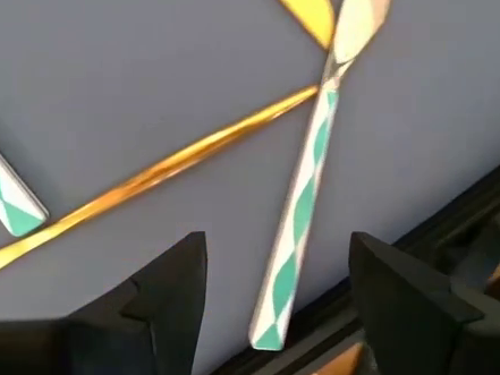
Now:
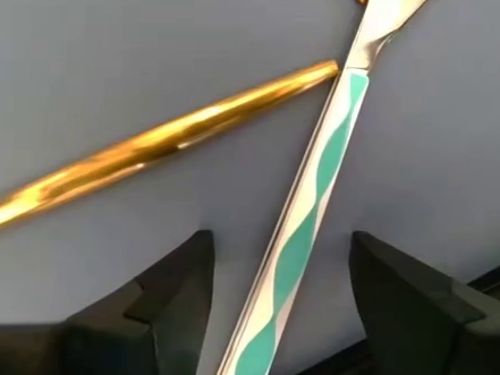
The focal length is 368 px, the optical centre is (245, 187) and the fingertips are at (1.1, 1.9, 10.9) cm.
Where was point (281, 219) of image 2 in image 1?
[287, 198]
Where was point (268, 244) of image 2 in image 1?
[278, 218]
